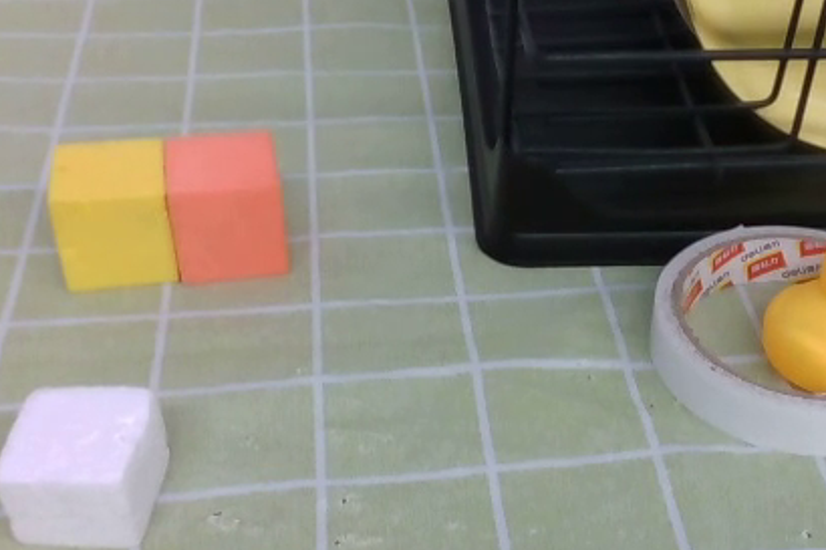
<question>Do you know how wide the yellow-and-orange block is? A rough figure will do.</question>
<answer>50 mm</answer>
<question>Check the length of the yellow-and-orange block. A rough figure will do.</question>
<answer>74 mm</answer>
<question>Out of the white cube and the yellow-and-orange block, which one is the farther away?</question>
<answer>the yellow-and-orange block</answer>
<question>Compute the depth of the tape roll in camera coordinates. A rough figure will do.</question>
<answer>366 mm</answer>
